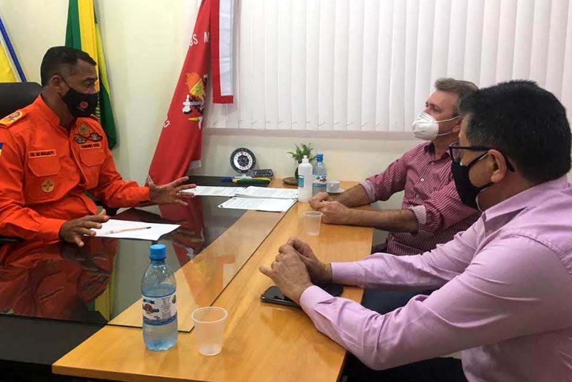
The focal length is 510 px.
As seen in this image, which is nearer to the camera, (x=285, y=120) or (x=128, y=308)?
(x=128, y=308)

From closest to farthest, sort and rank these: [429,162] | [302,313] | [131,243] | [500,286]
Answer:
[500,286] → [302,313] → [131,243] → [429,162]

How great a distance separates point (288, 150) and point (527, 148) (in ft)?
6.48

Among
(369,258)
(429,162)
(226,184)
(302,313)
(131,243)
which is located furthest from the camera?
(226,184)

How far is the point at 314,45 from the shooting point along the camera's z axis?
2773mm

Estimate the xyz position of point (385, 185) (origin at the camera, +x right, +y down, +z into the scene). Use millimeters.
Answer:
(477, -24, 2420)

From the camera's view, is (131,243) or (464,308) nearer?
(464,308)

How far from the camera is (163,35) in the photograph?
9.69 feet

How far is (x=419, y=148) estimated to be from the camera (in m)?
2.34

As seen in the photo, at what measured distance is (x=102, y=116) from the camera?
2.99 meters

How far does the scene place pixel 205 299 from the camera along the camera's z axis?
4.21ft

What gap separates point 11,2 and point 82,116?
152 centimetres

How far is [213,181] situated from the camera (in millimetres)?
2848

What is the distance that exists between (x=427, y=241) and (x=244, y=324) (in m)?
1.13

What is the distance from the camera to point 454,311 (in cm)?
98

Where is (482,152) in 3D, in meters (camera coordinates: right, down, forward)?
(0.44, -0.09, 1.13)

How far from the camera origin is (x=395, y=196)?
2818 millimetres

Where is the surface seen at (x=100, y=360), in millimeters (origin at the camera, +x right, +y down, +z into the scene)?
(-356, 325, 975)

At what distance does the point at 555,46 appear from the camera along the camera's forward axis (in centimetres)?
253

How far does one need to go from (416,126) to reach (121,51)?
1.84 metres

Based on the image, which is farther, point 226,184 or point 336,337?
point 226,184

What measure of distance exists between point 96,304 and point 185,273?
0.93 feet

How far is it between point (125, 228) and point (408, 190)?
1.25 meters
